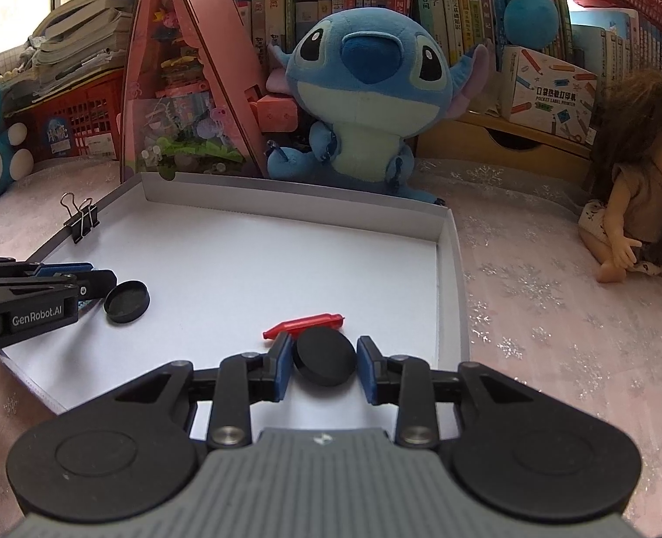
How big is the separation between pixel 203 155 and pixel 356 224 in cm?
17.0

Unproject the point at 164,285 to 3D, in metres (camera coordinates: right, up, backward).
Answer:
(-0.118, -0.012, -0.210)

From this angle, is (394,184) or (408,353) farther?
(394,184)

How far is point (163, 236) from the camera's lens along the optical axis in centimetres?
25.3

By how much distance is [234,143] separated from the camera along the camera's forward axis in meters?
0.279

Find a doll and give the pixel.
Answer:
(629, 212)

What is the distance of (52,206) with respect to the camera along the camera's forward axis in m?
0.299

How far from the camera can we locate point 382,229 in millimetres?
263

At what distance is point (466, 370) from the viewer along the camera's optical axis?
8.4 centimetres

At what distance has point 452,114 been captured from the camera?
0.924 ft

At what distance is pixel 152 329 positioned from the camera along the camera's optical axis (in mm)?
180

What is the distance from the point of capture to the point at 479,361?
0.175 metres

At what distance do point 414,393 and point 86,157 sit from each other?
1.812 ft

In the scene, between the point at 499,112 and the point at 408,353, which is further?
the point at 499,112

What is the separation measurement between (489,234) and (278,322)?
208 mm

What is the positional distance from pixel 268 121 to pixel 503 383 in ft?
0.968

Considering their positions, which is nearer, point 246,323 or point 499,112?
point 246,323

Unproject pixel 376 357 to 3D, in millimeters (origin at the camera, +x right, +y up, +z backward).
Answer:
(17, -32, -113)
